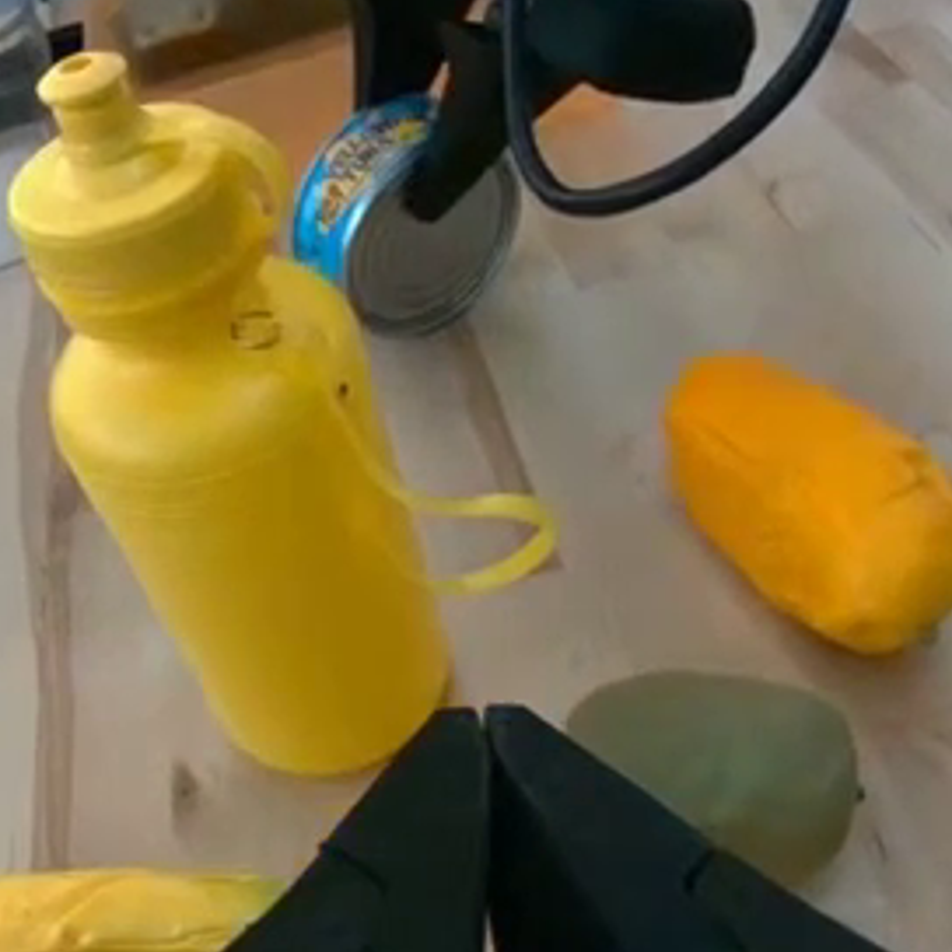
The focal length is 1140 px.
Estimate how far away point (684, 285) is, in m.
0.438
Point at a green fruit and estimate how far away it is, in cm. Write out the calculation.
Location: (726, 743)
Opposite edges: (642, 676), (847, 829)
Apparent size = √((847 − 642)² + (829 − 676)²) = 256 px
Actual size ≈ 5.7 cm
Distance from the camera = focal length × actual size / apparent size = 1140 × 5.7 / 256 = 25.4 cm
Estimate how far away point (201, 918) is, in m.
0.272
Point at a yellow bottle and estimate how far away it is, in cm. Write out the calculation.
Location: (218, 432)
Opposite edges: (94, 504), (351, 315)
Apparent size = √((351 − 94)² + (504 − 315)²) = 319 px
Actual size ≈ 7.0 cm
Distance from the camera = focal length × actual size / apparent size = 1140 × 7.0 / 319 = 25.0 cm
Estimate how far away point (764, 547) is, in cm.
31.4
